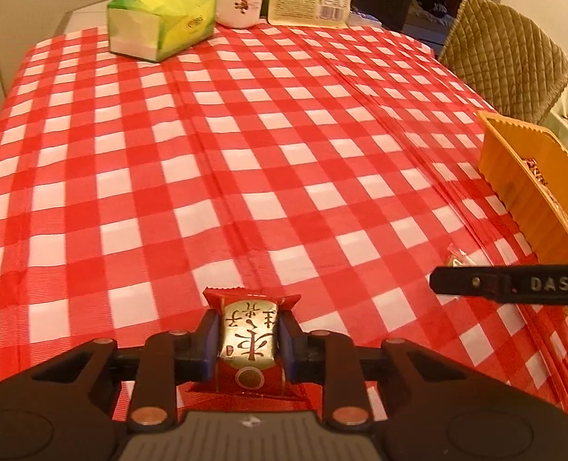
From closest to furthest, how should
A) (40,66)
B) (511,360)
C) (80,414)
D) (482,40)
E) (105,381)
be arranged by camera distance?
(80,414) → (105,381) → (511,360) → (40,66) → (482,40)

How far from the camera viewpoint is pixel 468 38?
2.854ft

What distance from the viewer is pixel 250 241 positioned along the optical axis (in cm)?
24.0

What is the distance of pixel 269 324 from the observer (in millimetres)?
135

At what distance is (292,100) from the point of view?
1.247ft

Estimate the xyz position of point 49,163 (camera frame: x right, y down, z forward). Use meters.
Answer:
(-0.206, -0.061, 0.249)

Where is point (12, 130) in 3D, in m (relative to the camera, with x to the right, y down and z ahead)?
(-0.284, -0.109, 0.270)

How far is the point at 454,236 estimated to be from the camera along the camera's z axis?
0.954 ft

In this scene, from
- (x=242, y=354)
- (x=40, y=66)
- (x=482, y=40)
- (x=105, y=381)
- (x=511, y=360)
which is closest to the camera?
(x=105, y=381)

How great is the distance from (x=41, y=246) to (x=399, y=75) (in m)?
0.56

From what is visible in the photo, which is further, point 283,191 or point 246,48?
point 246,48

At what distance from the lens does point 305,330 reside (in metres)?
0.21

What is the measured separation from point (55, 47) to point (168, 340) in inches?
21.67

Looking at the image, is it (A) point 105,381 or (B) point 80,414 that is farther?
(A) point 105,381

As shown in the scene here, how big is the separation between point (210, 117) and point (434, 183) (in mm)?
239

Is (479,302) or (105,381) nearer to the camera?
(105,381)

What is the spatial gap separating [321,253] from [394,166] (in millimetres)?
149

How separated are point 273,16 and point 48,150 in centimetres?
48.9

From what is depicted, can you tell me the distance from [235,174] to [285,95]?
0.532ft

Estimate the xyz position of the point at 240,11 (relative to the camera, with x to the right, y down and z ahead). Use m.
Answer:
(-0.064, -0.366, 0.487)

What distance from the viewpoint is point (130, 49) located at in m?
0.39

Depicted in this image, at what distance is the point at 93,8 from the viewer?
21.52 inches

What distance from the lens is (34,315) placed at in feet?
0.56
